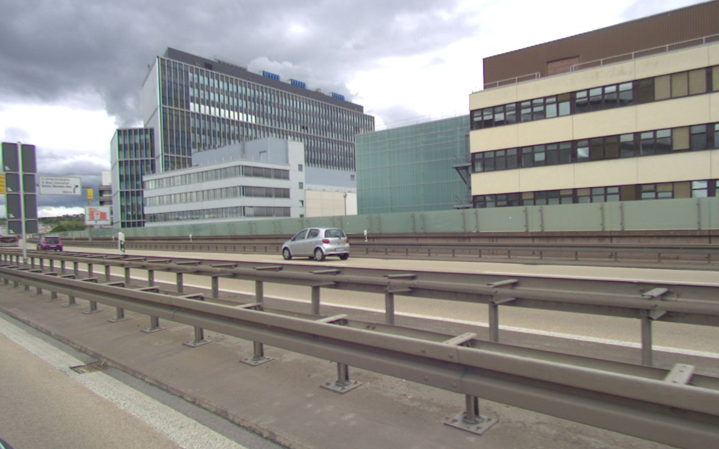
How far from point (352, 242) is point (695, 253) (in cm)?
1225

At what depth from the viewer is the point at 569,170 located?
134 ft

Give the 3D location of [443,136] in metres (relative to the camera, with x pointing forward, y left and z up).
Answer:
(57.96, -10.50, 10.65)

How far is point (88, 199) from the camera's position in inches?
2556

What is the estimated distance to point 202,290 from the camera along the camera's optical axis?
9.59 m

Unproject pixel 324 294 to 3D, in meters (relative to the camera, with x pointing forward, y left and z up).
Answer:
(8.98, 0.66, -1.31)

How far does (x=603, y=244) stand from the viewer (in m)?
15.6

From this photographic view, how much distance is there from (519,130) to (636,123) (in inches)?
389

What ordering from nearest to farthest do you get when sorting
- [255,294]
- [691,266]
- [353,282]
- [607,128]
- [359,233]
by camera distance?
[353,282], [255,294], [691,266], [359,233], [607,128]

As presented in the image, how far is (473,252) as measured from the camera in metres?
20.7

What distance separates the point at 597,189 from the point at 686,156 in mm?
6899

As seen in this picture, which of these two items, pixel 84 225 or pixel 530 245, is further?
pixel 84 225

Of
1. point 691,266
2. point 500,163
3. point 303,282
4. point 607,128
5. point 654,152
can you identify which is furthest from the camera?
point 500,163

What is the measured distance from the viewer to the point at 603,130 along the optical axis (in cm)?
3916

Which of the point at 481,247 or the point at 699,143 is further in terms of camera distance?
the point at 699,143

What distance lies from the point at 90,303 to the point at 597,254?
16011mm

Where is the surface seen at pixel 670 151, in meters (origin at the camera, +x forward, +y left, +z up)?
(42.23, -28.97, 6.64)

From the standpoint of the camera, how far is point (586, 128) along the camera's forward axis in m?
40.0

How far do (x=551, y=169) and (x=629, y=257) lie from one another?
27.7 m

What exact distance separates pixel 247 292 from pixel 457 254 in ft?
43.5

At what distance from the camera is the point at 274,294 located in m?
9.18

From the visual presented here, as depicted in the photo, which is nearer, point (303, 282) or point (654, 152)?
point (303, 282)

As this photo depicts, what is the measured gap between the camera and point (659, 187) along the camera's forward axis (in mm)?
36738
